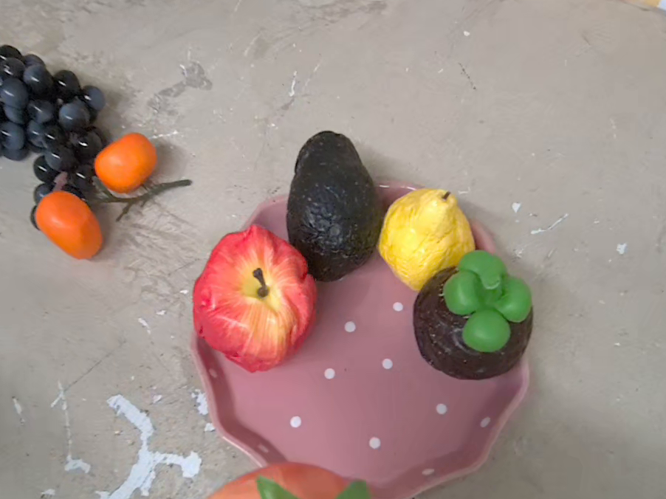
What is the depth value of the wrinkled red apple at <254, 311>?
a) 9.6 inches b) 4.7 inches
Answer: a) 9.6 inches
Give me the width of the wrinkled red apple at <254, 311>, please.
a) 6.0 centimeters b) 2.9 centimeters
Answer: a) 6.0 centimeters
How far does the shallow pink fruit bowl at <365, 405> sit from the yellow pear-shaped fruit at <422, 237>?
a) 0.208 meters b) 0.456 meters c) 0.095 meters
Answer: c) 0.095 meters
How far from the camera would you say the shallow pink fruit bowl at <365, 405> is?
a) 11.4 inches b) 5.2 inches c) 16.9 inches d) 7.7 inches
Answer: a) 11.4 inches
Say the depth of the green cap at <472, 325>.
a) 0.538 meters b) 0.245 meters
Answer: b) 0.245 meters
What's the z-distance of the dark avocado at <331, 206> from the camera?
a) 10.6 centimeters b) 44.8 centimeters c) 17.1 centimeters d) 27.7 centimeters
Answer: d) 27.7 centimeters
